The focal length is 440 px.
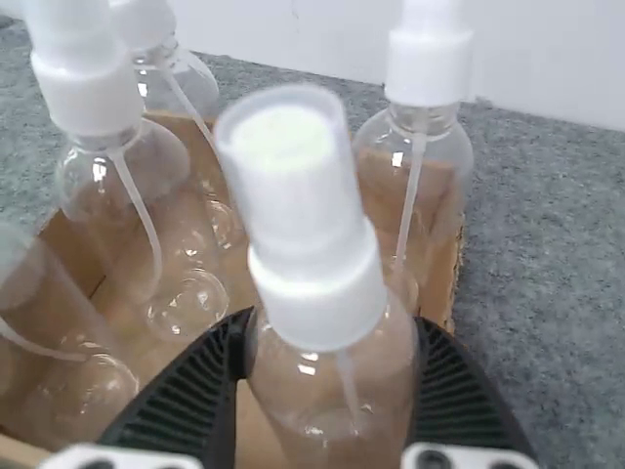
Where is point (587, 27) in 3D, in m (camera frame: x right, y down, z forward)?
(0.165, -0.129, 0.274)

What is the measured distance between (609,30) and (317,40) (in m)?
0.191

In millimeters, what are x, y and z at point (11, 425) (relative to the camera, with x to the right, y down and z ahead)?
(-120, 74, 169)

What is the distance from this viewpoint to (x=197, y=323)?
7.85 inches

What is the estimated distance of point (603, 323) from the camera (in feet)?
0.656

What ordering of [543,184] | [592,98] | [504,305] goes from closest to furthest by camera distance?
[504,305] → [543,184] → [592,98]

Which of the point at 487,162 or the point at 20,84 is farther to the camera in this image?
the point at 20,84

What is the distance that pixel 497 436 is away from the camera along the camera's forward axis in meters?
0.080

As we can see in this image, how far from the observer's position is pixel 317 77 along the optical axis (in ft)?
1.125

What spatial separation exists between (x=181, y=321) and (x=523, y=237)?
17.3cm

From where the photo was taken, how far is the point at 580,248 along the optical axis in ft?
0.732

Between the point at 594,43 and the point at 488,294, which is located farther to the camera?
the point at 594,43

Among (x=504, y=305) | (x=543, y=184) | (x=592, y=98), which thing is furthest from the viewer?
(x=592, y=98)

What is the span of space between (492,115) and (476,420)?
252mm

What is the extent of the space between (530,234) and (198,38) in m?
0.290

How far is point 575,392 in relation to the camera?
0.182m

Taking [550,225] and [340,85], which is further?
[340,85]

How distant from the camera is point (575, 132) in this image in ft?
0.914

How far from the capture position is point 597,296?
8.18 inches

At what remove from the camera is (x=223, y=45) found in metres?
0.353

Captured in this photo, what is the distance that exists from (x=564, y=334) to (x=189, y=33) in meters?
0.336

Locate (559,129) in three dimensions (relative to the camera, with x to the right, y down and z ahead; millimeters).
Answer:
(151, -67, 280)
